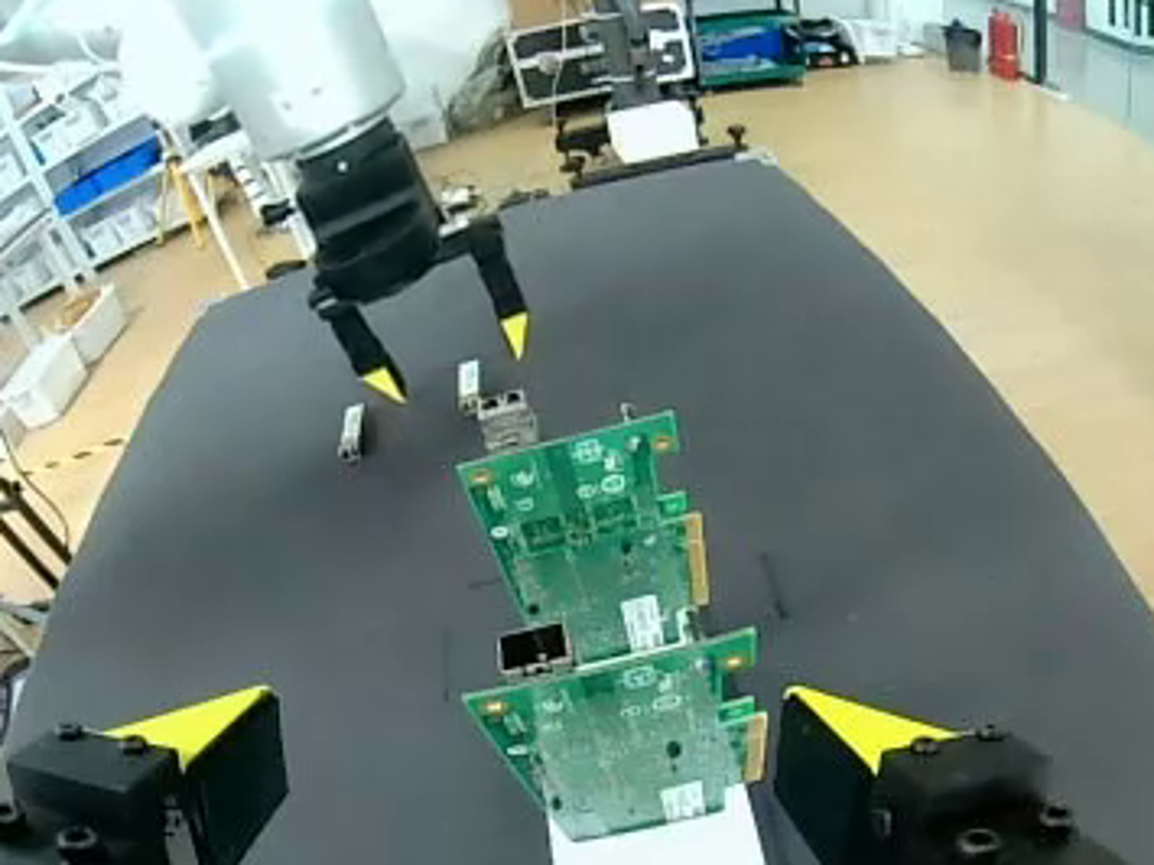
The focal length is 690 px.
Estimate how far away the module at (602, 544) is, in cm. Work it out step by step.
True span ≈ 6.7 cm
Opposite edges: (501, 570), (696, 521)
Apparent span = √((696 − 501)² + (570 − 521)²) = 201 px
Depth = focal length × true span ÷ apparent span = 690 × 6.7 ÷ 201 = 23.0 cm
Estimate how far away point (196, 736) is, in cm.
7.8
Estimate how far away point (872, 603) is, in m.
0.291
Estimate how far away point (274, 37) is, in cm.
27.5
